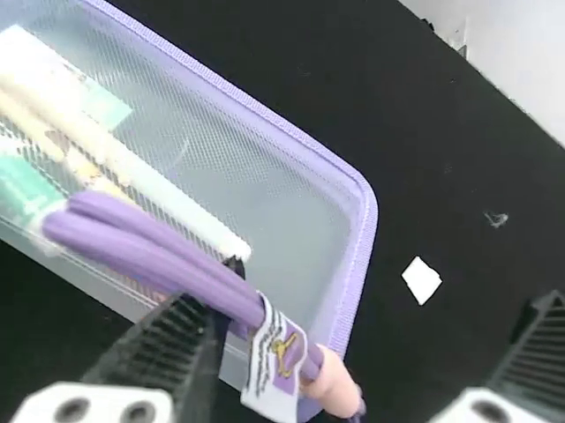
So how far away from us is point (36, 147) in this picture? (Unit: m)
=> 0.175 m
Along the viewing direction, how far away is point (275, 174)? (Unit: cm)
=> 22.8 cm
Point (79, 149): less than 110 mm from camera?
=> no
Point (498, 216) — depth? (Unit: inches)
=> 12.1 in
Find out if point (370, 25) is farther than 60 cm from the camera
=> no
